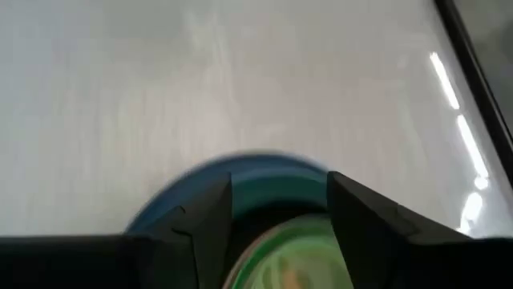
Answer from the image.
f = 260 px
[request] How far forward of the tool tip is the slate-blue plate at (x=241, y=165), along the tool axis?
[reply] 12.4 cm
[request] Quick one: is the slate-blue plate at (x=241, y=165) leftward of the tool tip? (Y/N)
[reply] Y
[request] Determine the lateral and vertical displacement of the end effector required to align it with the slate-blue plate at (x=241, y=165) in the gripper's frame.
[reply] 2.7 cm left; 4.7 cm down
